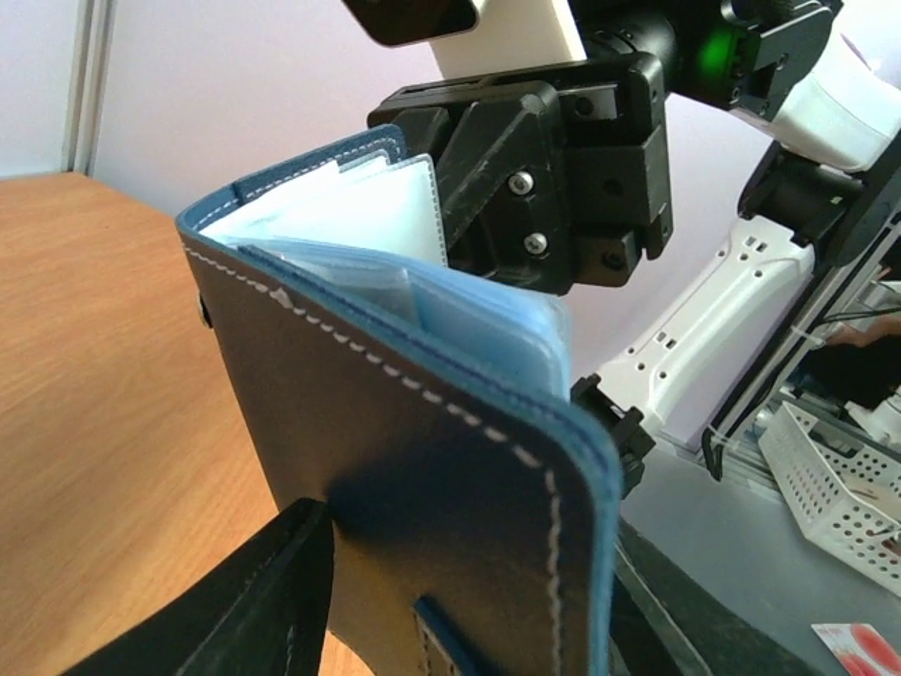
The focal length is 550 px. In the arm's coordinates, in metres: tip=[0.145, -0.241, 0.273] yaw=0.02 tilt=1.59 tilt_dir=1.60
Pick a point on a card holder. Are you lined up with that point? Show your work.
Card holder: at (470, 486)
Spot straight below the gripper: below the picture
Offset right in the picture ~ -0.010 m
Offset up in the picture ~ -0.027 m (measured parallel to the ground, though from here the point appears above the landing spot)
Picture right, in the arm's axes = (cos(yaw), sin(yaw)) = (cos(0.02), sin(0.02)) = (1.000, 0.020)
Picture up, in the arm's axes = (-sin(yaw), cos(yaw)) = (-0.020, 1.000)
Move = offset right * picture right + offset up * picture up = -0.010 * (1.000, 0.020) + (-0.027) * (-0.020, 1.000) = (-0.009, -0.027) m
Goal = tip + move = (0.145, -0.241) + (-0.009, -0.027) = (0.136, -0.268) m
Distance to move = sqrt((-0.009)**2 + (-0.027)**2) = 0.028 m
Lined up (within 0.02 m)? 0.028 >= 0.02, so no
